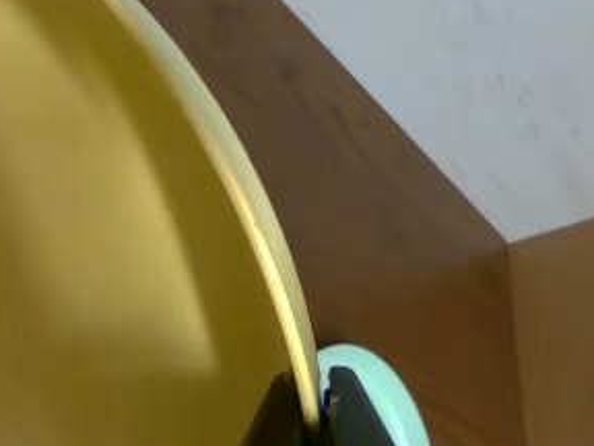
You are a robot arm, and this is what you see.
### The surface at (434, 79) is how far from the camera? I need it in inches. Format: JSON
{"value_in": 28}

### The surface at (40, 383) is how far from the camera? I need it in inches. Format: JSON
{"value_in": 5}

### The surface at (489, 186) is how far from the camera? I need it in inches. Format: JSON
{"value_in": 34}

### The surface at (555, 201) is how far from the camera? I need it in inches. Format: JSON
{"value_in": 34}

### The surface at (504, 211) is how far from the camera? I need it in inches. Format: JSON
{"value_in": 35}

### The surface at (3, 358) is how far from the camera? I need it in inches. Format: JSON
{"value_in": 5}

